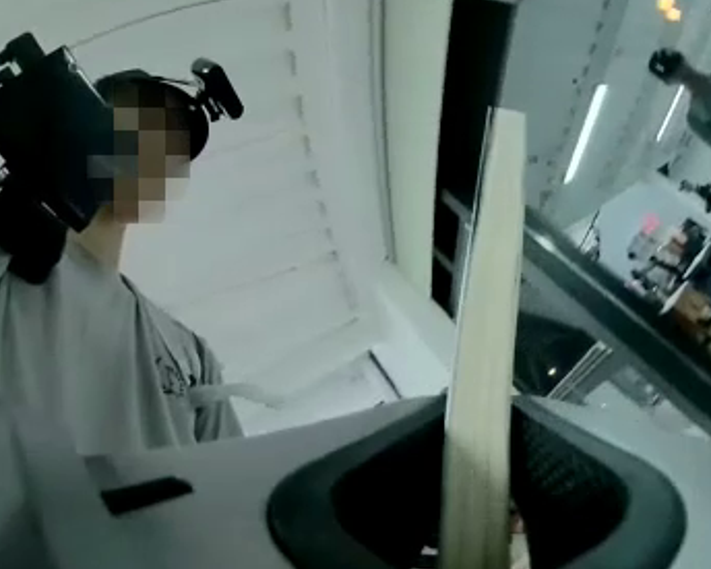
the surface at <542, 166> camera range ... 8.8 feet
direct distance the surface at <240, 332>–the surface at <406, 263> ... 4.7 feet
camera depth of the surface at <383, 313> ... 8.4 feet
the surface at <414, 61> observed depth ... 3.4 feet
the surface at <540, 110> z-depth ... 6.9 feet
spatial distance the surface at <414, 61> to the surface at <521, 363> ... 5.3 feet
